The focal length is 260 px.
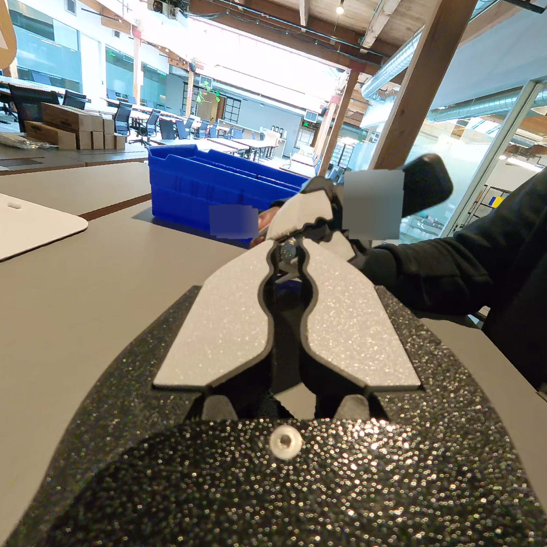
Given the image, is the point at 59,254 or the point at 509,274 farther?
the point at 509,274

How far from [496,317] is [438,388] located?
0.41m

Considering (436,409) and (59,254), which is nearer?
(436,409)

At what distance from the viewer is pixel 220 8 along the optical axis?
15.861 ft

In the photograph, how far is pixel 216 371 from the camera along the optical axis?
2.68 inches

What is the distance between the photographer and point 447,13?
4.261 feet

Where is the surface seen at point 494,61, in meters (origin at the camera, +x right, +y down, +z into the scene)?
(2.550, -2.437, 2.797)

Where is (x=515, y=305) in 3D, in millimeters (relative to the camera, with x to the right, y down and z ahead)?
(319, 43, 327)

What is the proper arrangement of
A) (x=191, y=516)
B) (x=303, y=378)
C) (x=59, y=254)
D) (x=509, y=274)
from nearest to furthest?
(x=191, y=516) < (x=303, y=378) < (x=59, y=254) < (x=509, y=274)

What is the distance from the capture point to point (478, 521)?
0.133 feet

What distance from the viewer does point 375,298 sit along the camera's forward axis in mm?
90

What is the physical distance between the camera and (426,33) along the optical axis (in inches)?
53.90

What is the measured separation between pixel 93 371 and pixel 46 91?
340.8 centimetres

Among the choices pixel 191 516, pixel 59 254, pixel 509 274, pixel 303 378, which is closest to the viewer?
pixel 191 516

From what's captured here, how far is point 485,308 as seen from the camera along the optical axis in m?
0.43

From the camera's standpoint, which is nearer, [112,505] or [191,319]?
[112,505]

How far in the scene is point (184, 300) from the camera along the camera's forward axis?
9.1 centimetres

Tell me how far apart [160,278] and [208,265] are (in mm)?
64

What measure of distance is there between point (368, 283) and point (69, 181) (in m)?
0.56

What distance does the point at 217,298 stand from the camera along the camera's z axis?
0.09 metres

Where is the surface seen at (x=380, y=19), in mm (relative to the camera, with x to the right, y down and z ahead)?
(1580, -3726, 3658)

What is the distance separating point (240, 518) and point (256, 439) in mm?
11

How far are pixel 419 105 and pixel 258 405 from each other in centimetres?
193.0
